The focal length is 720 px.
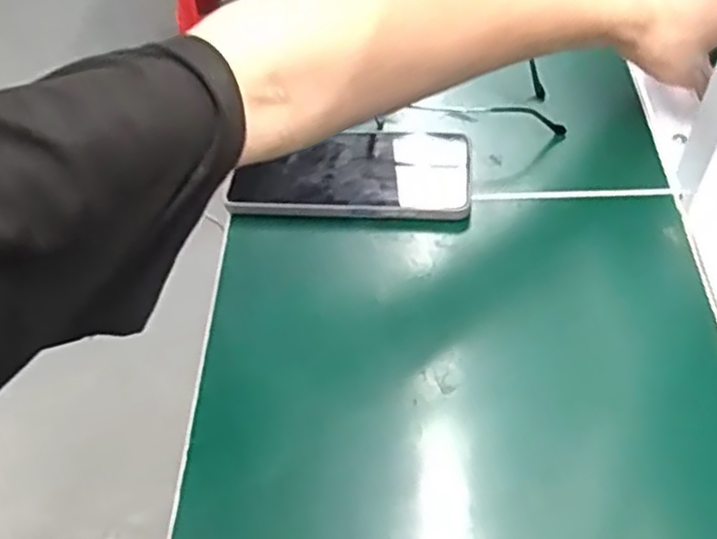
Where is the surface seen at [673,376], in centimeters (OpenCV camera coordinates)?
(23.8, 8.0, 54.7)

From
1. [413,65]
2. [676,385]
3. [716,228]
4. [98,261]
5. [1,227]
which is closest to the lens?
[1,227]

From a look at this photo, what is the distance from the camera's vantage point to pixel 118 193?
260 mm

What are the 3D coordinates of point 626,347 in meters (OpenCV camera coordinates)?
(0.204, 0.060, 0.553)

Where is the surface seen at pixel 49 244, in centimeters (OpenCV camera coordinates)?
(-10.4, -0.8, 24.4)

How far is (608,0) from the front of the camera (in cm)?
40.5

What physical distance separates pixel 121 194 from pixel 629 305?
40.4 centimetres

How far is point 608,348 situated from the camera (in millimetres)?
557

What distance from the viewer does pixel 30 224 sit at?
0.776ft

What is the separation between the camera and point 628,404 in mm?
562

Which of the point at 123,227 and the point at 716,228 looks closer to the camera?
the point at 123,227

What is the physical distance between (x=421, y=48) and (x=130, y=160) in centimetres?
15.9

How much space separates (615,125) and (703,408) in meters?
0.22

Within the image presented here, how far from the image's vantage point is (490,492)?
1.927 ft

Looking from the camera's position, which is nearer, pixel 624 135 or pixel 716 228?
pixel 716 228

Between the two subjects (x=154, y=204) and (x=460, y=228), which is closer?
(x=154, y=204)

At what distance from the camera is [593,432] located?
1.878ft

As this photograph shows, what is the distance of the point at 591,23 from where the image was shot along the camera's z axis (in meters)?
0.41

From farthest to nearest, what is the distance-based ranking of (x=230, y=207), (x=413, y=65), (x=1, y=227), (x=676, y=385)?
(x=676, y=385) → (x=230, y=207) → (x=413, y=65) → (x=1, y=227)

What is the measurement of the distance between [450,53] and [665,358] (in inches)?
12.34

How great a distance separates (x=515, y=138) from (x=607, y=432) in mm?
242

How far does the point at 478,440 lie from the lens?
59.2 centimetres

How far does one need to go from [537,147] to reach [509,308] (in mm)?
123
